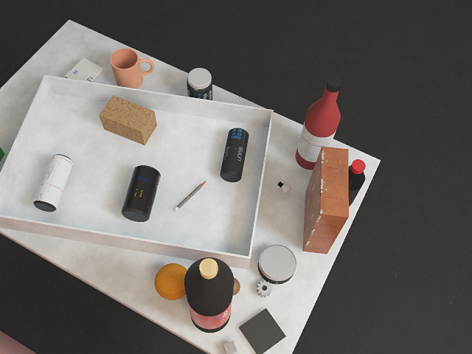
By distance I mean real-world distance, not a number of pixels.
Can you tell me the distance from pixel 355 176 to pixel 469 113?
4.567 feet

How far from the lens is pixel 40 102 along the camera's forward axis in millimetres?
1257

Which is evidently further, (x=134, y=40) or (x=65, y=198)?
(x=134, y=40)

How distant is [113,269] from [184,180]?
27.3cm

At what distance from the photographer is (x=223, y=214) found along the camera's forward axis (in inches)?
46.21

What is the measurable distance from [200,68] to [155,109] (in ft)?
0.547

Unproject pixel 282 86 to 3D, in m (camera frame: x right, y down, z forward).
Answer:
(0.213, -0.412, 2.226)

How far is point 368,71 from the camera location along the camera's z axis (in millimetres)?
2286

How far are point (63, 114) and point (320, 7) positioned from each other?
163.6cm

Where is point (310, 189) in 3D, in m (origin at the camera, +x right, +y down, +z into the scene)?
(0.172, 0.030, 1.132)

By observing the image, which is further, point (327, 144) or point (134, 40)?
point (134, 40)

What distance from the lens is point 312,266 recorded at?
3.684 feet

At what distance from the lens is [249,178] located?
4.015 ft

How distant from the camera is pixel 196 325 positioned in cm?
102.8

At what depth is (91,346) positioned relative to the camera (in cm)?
165.9

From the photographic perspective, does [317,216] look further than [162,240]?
No

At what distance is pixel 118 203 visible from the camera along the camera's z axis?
1179 millimetres

